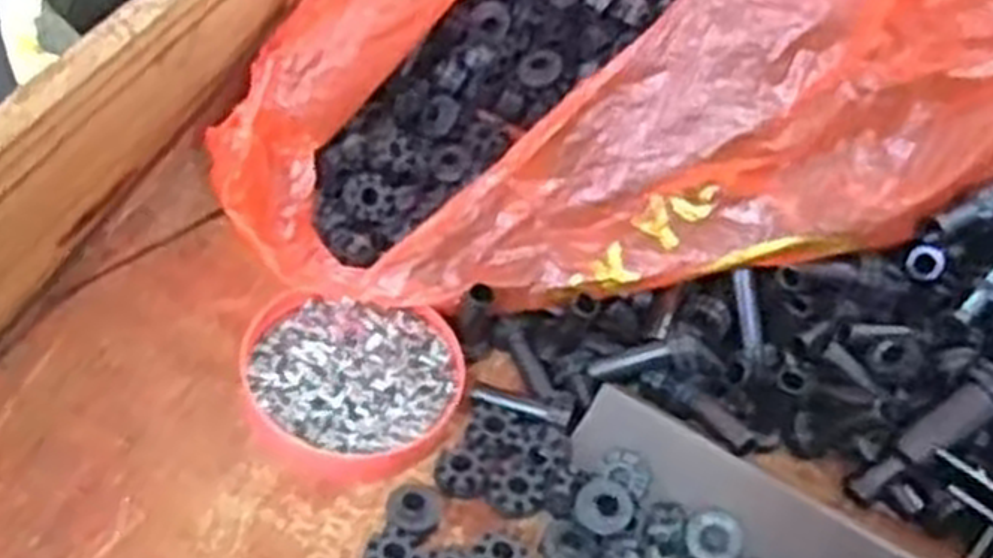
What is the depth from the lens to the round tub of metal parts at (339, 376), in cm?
44.3
